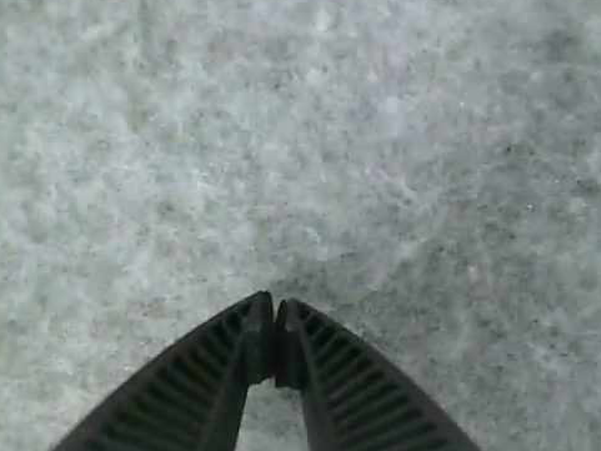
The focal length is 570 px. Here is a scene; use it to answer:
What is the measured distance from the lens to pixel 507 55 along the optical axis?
0.541 ft

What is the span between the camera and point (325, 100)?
0.542 feet

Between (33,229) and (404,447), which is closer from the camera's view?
(404,447)

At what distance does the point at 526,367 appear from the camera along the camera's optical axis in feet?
0.53

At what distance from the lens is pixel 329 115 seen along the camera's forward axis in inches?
6.50

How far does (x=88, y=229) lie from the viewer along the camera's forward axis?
165mm

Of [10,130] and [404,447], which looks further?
[10,130]

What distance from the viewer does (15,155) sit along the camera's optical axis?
0.17 meters

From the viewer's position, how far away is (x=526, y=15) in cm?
16.5

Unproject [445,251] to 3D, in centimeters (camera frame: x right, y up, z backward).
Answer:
(4.2, -0.8, -16.3)

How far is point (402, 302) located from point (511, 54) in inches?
3.10

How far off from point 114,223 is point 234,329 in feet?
0.20

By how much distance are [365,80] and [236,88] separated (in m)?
0.04

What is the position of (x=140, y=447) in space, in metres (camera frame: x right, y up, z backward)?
(-0.024, -0.034, -0.087)

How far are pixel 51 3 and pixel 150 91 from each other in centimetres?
3.9

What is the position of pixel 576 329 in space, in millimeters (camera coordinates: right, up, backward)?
(78, -29, -162)

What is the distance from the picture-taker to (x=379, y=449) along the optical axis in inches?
3.47

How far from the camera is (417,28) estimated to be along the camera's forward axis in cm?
16.5

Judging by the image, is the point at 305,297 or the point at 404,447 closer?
the point at 404,447

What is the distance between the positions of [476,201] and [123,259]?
10.3cm

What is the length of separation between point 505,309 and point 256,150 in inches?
3.33
